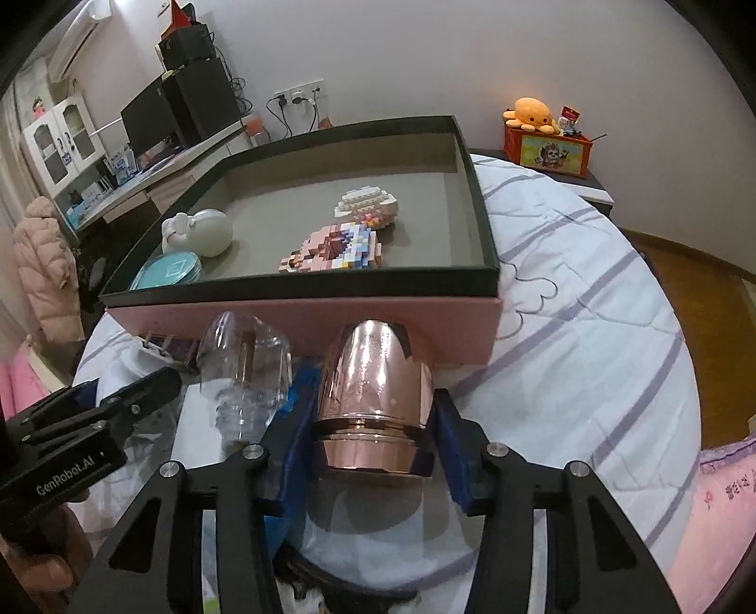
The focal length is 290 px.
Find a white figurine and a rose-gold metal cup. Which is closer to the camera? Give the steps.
White figurine: at (206, 233), depth ≈ 20.5 cm
Rose-gold metal cup: at (376, 387), depth ≈ 9.6 cm
Compare the depths: 9.6 < 20.5
Closer to the camera: rose-gold metal cup
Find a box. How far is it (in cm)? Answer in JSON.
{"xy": [534, 150], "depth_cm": 78.3}
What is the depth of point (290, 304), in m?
0.119
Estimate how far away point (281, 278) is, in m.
0.111
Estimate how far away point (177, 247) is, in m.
0.203
